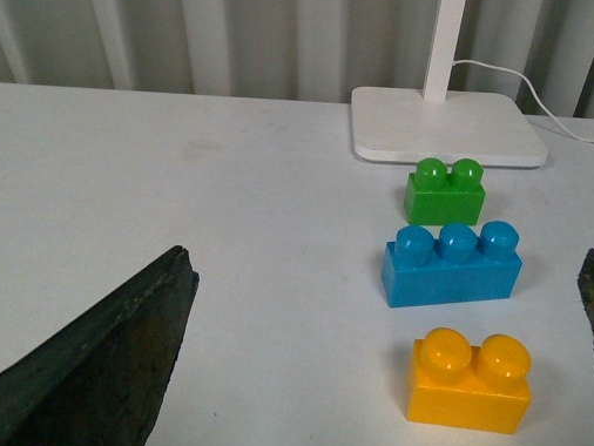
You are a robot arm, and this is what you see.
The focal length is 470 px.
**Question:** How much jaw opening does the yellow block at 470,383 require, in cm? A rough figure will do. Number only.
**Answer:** 7

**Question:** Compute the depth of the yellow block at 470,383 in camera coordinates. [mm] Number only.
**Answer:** 257

